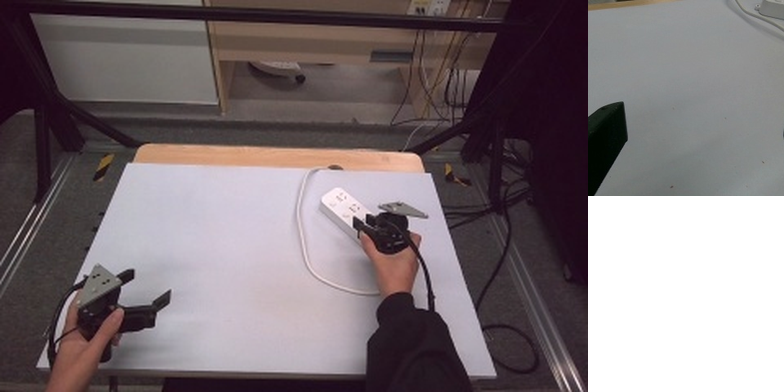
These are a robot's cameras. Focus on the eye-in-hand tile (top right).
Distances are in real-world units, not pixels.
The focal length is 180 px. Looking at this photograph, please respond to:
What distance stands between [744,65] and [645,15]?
0.233m

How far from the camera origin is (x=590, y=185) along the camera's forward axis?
2.60 inches

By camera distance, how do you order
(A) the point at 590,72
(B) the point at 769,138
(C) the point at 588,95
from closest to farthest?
(B) the point at 769,138, (C) the point at 588,95, (A) the point at 590,72

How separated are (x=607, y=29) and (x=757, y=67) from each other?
26.7 cm

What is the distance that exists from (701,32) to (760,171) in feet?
0.840

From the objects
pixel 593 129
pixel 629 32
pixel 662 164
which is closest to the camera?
pixel 593 129

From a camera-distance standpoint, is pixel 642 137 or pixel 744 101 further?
pixel 744 101

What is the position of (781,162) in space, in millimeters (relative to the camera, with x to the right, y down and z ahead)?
(91, 61, 166)

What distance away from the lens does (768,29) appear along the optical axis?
356mm

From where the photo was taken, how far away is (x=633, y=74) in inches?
9.48

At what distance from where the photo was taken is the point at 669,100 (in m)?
0.211

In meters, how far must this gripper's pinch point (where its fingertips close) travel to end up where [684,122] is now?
0.080

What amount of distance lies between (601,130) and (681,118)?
0.127 meters

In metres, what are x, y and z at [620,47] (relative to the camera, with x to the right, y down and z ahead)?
(-0.105, -0.082, 0.283)

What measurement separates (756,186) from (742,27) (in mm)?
301

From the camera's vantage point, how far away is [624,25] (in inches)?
13.10

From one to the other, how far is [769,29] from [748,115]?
9.55 inches

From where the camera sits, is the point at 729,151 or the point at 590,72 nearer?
the point at 729,151

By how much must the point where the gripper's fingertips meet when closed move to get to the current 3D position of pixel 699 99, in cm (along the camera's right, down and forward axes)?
(0.6, -0.6, 10.2)

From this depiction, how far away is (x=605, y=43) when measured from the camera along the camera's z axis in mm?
288

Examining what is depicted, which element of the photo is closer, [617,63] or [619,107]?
[619,107]

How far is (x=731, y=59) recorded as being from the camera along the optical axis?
0.908 feet

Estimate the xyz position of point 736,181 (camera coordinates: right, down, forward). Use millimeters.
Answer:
(43, 72, 151)

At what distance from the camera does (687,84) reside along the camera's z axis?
0.232 metres

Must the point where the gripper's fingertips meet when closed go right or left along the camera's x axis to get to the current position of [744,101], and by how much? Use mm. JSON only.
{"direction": "right", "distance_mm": 61}

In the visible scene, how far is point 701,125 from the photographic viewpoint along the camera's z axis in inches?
7.46

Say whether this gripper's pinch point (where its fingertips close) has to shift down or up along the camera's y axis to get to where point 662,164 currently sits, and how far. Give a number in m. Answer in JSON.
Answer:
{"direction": "down", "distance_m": 0.052}
